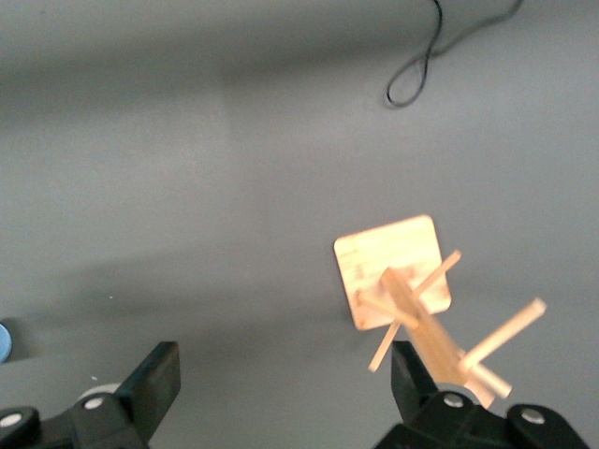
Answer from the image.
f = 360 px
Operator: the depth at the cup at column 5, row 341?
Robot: 25.4 inches.
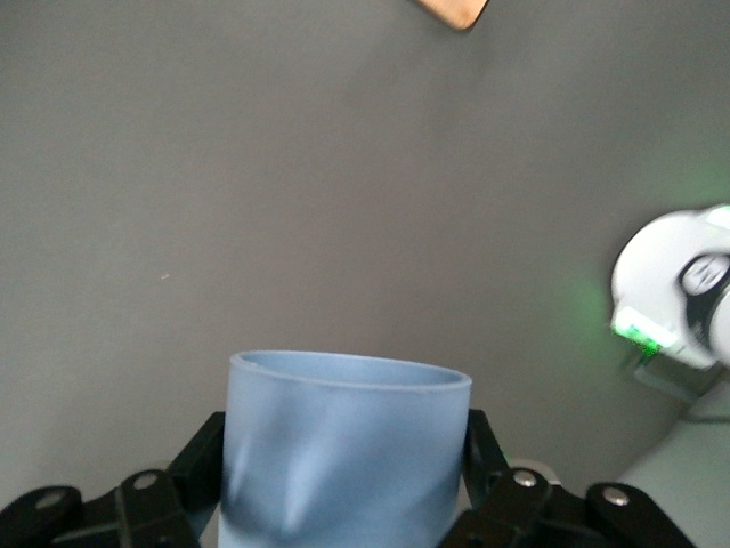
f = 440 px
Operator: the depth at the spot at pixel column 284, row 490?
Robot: 4.3 inches.
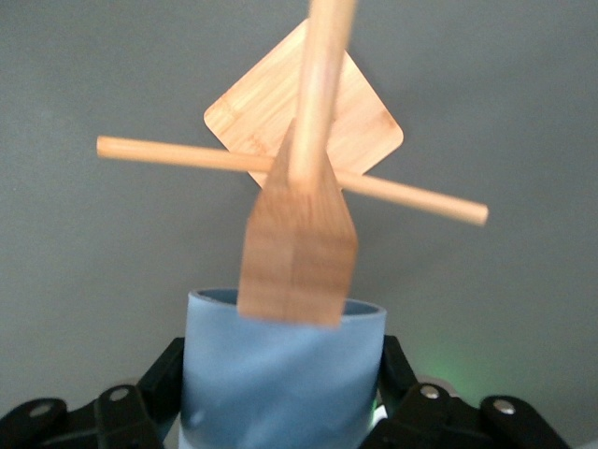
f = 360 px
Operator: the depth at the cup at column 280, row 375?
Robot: 4.3 inches.
